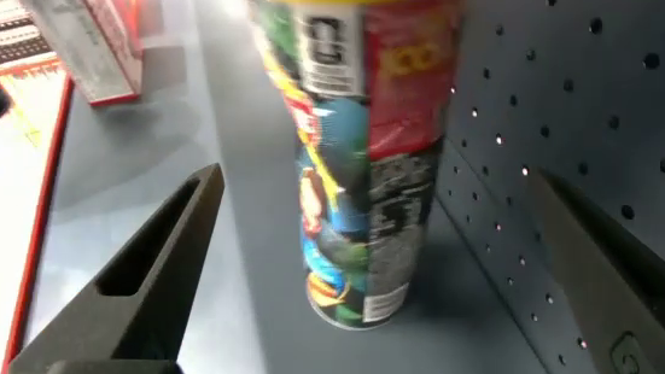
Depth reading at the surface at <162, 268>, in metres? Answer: The camera is 0.083 meters from the surface at <162, 268>.
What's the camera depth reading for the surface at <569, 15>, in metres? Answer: Close to 0.153 meters.
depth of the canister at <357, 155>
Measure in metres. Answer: Approximately 0.134 meters.
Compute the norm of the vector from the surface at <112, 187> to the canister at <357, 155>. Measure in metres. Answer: Somewhere around 0.274 meters.
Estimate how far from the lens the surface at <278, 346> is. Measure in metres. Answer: Approximately 0.251 meters.
